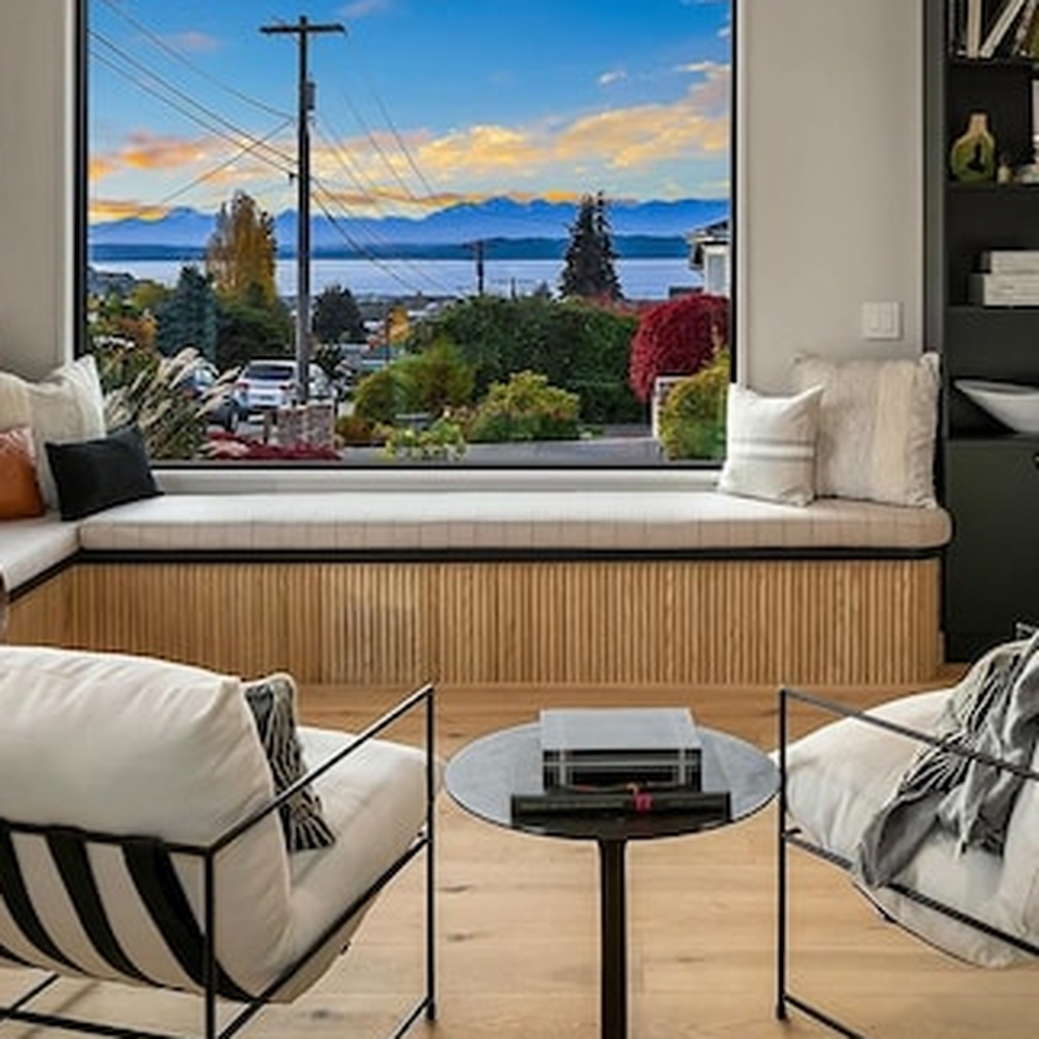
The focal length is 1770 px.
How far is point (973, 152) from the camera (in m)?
5.67
